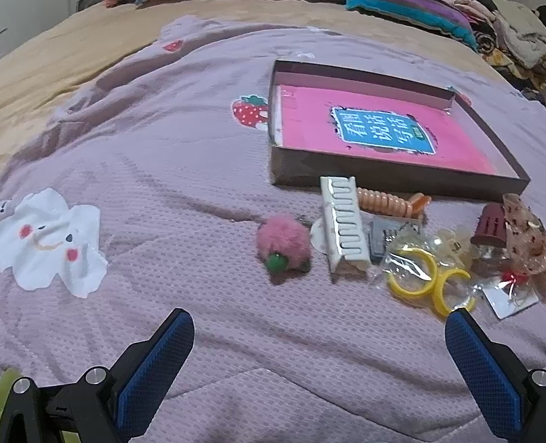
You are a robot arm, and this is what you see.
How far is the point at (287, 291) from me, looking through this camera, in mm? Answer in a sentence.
Looking through the camera, the point at (287, 291) is about 206 mm away.

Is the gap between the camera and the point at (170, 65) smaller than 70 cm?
Yes

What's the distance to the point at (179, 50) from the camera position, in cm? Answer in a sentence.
Looking through the camera, the point at (179, 50) is about 47.0 cm away.

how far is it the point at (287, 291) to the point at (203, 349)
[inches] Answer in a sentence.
The point at (287, 291) and the point at (203, 349) sit about 2.7 in from each other.

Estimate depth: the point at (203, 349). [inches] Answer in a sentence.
In this image, the depth of the point at (203, 349) is roughly 7.0 in.

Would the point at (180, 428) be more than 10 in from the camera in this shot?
No

